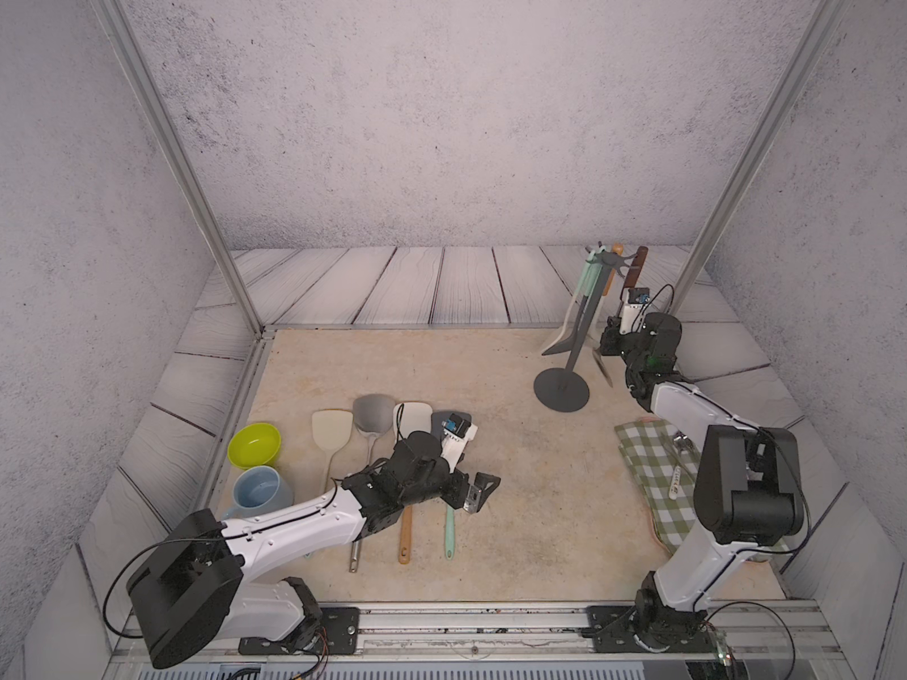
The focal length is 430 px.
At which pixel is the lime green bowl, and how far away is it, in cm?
(254, 444), 97.8 cm
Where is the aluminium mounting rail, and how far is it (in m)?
(398, 642), 0.738 m
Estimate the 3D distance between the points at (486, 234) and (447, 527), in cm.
68.2
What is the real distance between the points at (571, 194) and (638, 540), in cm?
75.2
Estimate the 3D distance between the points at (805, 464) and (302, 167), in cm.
115.8
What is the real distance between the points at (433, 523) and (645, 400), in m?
0.470
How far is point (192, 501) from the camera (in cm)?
95.6
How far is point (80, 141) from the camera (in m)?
0.659
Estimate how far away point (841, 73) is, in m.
0.712
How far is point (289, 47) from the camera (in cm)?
76.6
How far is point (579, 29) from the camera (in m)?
0.743
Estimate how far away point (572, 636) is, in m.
0.751
